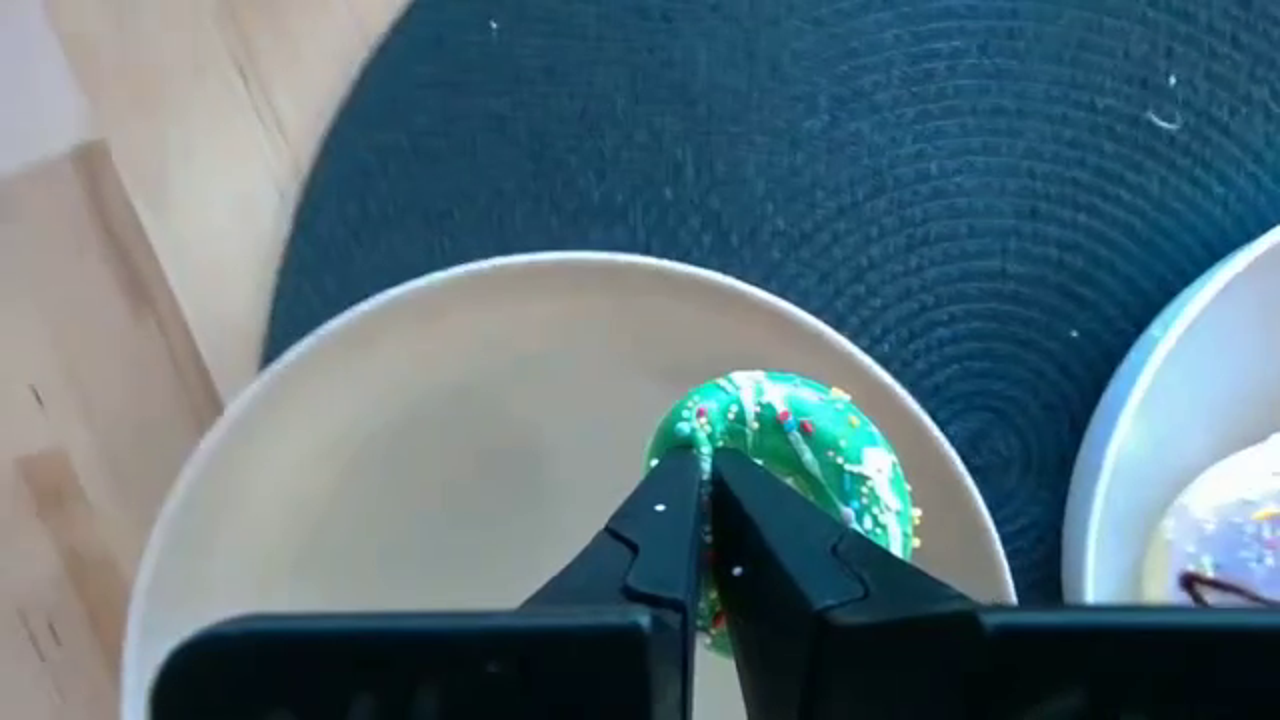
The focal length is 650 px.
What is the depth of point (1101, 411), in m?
0.16
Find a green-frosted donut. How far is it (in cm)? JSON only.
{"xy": [767, 413], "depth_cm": 10.5}
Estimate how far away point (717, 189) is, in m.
0.16
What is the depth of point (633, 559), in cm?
6.8
